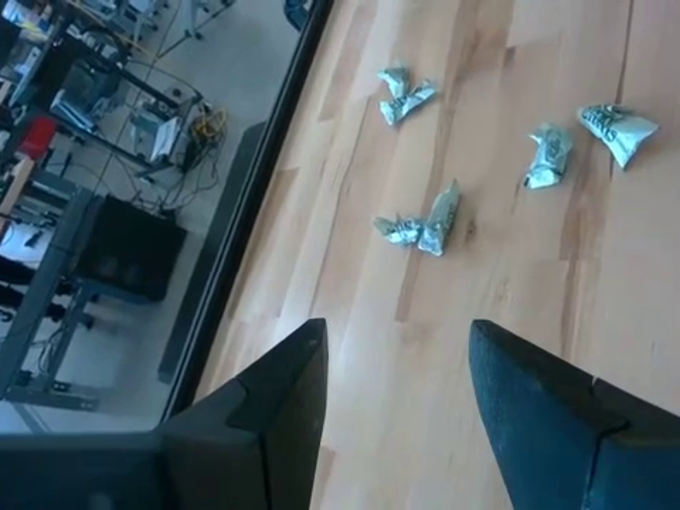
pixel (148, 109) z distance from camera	11ft.
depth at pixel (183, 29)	13ft.
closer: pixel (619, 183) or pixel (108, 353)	Pixel (619, 183).
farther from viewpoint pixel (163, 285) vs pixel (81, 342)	Pixel (81, 342).
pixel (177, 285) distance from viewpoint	9ft.
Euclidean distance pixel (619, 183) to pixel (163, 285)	9ft.
